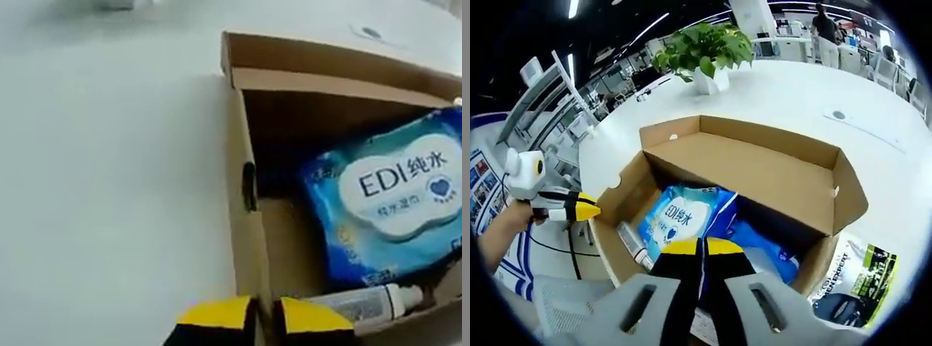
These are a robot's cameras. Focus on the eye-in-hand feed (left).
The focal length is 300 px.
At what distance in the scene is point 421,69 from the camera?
1.094 feet

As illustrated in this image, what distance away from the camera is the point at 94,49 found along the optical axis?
1.228 ft

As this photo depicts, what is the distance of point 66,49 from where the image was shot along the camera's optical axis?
37.4 cm

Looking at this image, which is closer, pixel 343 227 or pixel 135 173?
pixel 343 227

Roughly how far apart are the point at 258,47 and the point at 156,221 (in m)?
0.219

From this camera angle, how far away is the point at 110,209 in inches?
9.02

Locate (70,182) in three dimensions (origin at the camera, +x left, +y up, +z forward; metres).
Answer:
(0.146, -0.010, 0.240)

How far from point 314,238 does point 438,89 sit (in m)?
0.296

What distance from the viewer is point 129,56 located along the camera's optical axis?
0.365 meters

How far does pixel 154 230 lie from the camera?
222 mm

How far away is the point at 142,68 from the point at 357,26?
0.446 metres

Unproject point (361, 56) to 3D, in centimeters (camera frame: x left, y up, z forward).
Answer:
(-16.2, 14.7, 32.5)

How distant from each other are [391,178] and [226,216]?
132 mm

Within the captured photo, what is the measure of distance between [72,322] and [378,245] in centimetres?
22.4

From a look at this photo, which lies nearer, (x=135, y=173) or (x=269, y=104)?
(x=269, y=104)

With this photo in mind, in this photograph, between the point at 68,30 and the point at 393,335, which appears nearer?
the point at 393,335

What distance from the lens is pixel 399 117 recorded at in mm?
213

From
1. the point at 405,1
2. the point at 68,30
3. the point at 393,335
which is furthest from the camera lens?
the point at 405,1

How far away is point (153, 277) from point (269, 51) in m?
0.263

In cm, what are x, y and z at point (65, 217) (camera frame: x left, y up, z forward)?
(14.1, -3.8, 21.9)

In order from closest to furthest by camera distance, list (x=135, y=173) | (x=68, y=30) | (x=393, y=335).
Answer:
1. (x=393, y=335)
2. (x=135, y=173)
3. (x=68, y=30)

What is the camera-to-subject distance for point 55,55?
36.5 cm

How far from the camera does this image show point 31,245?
0.655 feet
